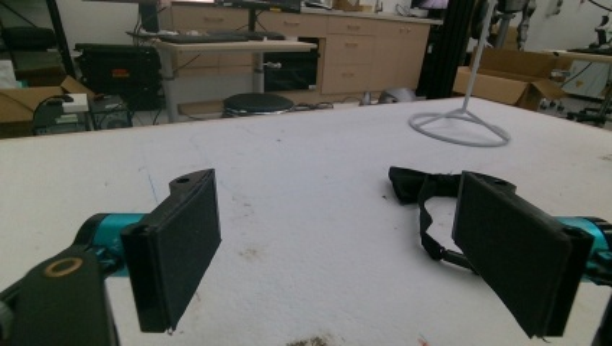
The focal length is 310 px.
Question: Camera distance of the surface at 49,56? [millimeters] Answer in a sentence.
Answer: Seen from the camera, the surface at 49,56 lies at a depth of 2182 millimeters.

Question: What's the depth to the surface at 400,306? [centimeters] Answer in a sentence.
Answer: Along the camera's viewing axis, the surface at 400,306 is 17 centimeters out.

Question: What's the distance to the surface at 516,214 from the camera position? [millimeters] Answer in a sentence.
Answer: From the lens, the surface at 516,214 is about 75 millimeters away.

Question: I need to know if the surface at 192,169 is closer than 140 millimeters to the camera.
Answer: No.

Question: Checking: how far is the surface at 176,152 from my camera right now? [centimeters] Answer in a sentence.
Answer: The range from the camera to the surface at 176,152 is 32 centimeters.

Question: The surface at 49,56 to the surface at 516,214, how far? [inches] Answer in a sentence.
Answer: Taking depth into account, the surface at 49,56 and the surface at 516,214 are 115 inches apart.

